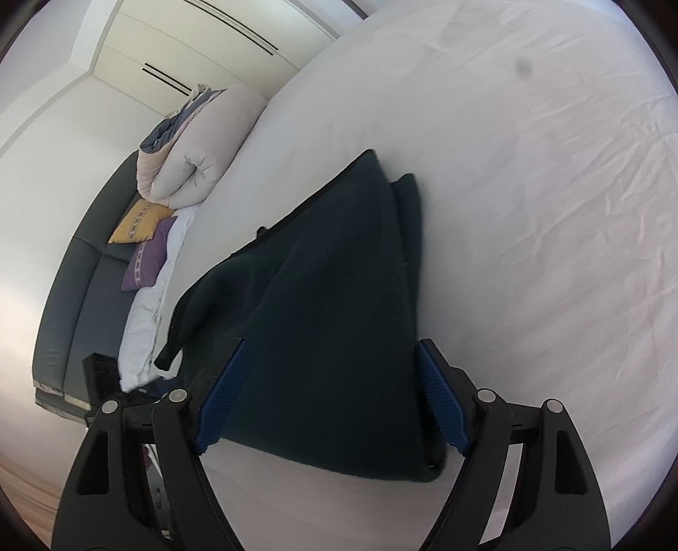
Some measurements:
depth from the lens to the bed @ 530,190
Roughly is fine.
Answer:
11 cm
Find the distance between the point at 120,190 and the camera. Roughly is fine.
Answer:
132 cm
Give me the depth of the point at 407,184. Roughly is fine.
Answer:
17 cm
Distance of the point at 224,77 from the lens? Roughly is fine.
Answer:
161 cm
